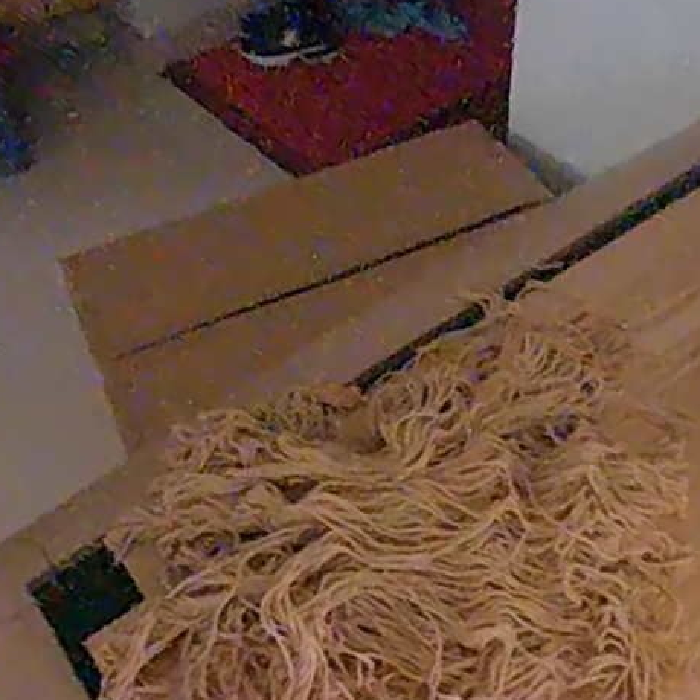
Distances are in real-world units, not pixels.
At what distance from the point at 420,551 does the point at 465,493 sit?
4.2 cm

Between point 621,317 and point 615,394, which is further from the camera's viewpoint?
point 621,317

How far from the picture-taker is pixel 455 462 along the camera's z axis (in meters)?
0.51

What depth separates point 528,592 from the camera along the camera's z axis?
471mm

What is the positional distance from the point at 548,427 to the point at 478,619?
134 millimetres

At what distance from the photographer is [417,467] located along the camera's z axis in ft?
1.66

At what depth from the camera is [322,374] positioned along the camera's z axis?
76.4 cm

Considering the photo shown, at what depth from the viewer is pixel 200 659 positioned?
487mm

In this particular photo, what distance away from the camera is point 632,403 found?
57.9 cm

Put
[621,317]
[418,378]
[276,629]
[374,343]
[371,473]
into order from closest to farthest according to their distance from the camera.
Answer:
[276,629] < [371,473] < [418,378] < [621,317] < [374,343]

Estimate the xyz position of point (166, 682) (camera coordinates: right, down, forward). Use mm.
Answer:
(-102, 186, 489)

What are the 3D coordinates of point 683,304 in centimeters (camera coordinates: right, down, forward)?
(24.7, -3.4, 65.2)

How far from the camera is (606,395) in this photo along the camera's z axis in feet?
1.89

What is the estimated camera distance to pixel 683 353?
0.62m

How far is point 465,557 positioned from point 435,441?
2.82 inches

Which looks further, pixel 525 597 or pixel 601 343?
pixel 601 343

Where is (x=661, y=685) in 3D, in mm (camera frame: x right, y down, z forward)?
(168, 181, 469)

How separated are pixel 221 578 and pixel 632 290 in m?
0.37

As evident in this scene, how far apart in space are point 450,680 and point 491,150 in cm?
47.2

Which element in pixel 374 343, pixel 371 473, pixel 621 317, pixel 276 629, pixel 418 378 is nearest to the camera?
pixel 276 629

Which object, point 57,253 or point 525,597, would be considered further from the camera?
point 57,253

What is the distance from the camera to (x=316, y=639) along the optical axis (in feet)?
1.52

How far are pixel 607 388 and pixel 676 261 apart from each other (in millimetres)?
148
